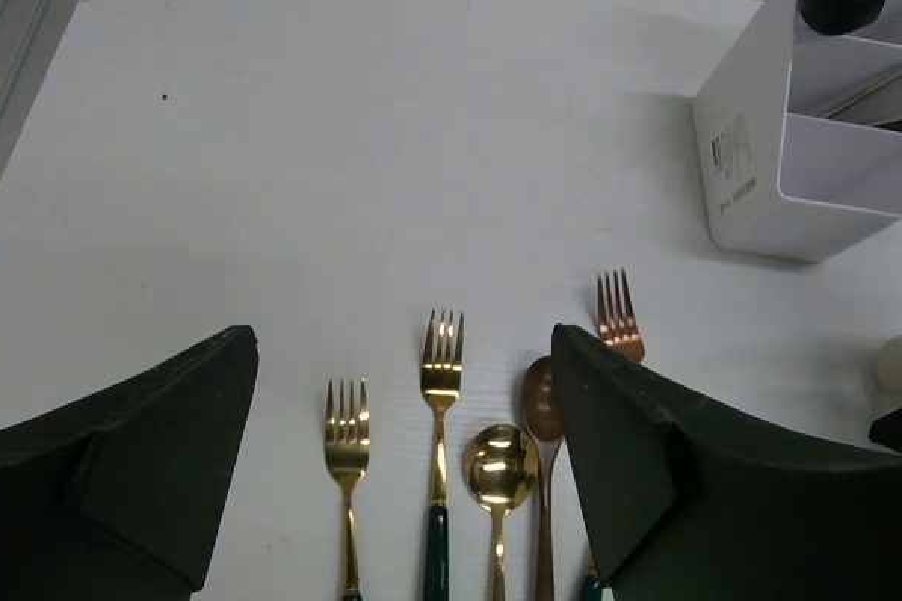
Work out how far the gripper fingertips are from the copper fork at (618, 328).
0.26 m
Along the approach direction, how far is the brown spoon at (537, 400) past the fingertips?
0.07 m
By how much, and which way, is the brown spoon at (537, 400) off to the side of the gripper?
right by 0.07 m
